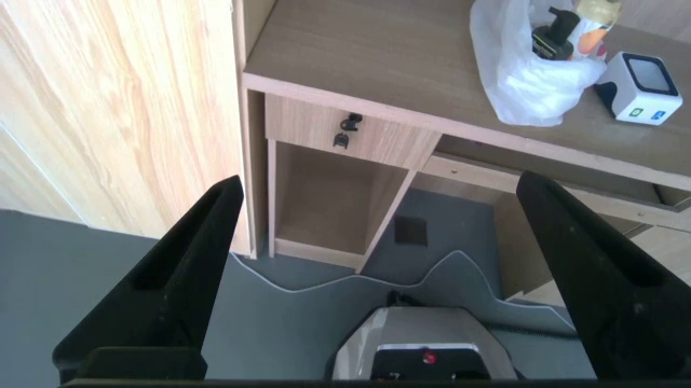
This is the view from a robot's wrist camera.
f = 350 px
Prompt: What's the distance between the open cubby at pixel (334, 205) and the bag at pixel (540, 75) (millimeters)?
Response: ~676 millimeters

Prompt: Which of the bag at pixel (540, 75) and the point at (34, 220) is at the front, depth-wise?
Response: the bag at pixel (540, 75)

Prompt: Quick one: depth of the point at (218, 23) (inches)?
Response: ~17 inches

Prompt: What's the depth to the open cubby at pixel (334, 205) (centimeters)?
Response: ~105 centimeters

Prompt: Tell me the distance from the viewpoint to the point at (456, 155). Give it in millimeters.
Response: ~610 millimeters

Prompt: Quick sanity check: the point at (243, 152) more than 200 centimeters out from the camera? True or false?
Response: false

